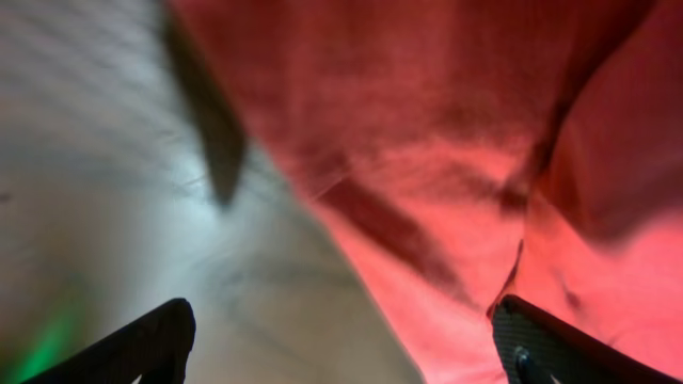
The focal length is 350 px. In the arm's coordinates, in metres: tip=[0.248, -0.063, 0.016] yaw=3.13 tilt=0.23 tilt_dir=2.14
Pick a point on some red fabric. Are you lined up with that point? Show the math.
Red fabric: pixel (463, 122)
Spot straight below the gripper: (330, 237)
Error right in the image ≈ 0.039 m
Error up in the image ≈ 0.041 m
Image right, in the arm's axes = (cos(yaw), sin(yaw)) = (cos(3.13), sin(3.13)) = (-1.000, 0.012)
Image up, in the arm's axes = (-sin(yaw), cos(yaw)) = (-0.012, -1.000)
Move = error right × image right + error up × image up = 0.039 × (-1.000, 0.012) + 0.041 × (-0.012, -1.000) = (-0.039, -0.041) m
Target = tip + move = (0.248, -0.063) + (-0.039, -0.041) = (0.209, -0.104) m
Distance to move = √((-0.039)² + (-0.041)²) = 0.057 m
Lined up (within 0.02 m)? 0.057 ≥ 0.02, so no
